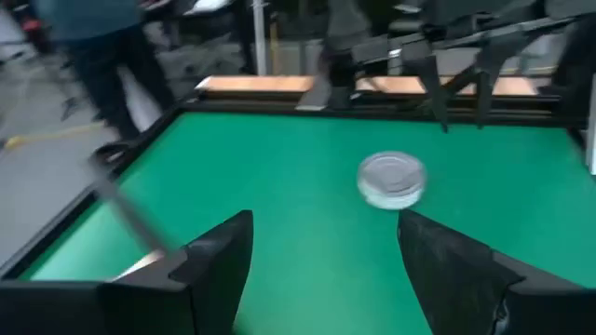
For this image, determine the depth of point (346,176). Answer in centimeters. Digits only.
45.7
For this image, determine the depth of point (380,127). Answer in centimeters. Digits only.
53.4
For this image, determine the depth of point (224,52). Answer in centimeters. Digits only.
279.6
For this image, determine the depth of point (486,30). Answer in centimeters. Digits only.
25.5
For this image, determine the depth of point (90,223). Answer in centimeters. Digits only.
45.1
